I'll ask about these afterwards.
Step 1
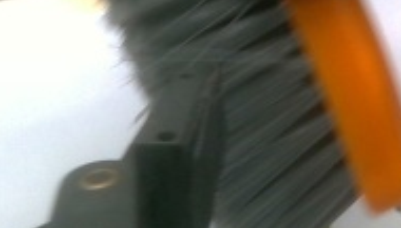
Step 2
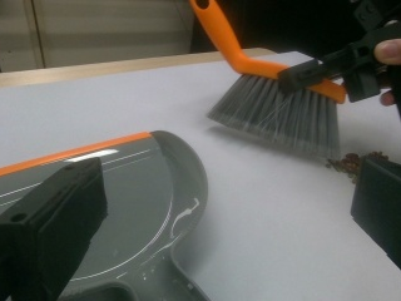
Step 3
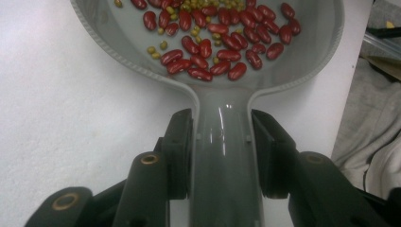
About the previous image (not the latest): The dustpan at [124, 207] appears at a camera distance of 0.20 m.
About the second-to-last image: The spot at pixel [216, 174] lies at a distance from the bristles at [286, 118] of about 0.09 m.
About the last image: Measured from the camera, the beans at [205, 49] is 0.13 m away.
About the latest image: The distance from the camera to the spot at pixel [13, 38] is 0.13 m.
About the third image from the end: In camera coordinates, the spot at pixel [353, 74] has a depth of 0.09 m.
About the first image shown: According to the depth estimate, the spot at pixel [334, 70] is 0.10 m from the camera.
